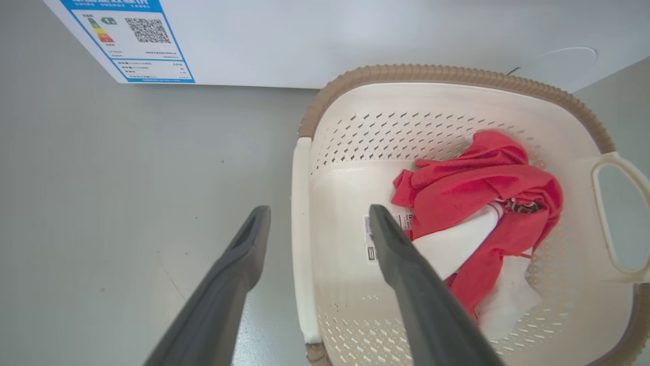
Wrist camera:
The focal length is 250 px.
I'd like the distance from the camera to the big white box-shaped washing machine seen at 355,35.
About 22.0 cm.
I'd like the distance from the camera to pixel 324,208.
About 30.2 cm.
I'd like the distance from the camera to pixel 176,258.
About 26.9 cm.
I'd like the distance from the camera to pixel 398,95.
About 21.2 cm.
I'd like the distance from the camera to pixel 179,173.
About 28.8 cm.
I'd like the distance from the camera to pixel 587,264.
About 22.5 cm.
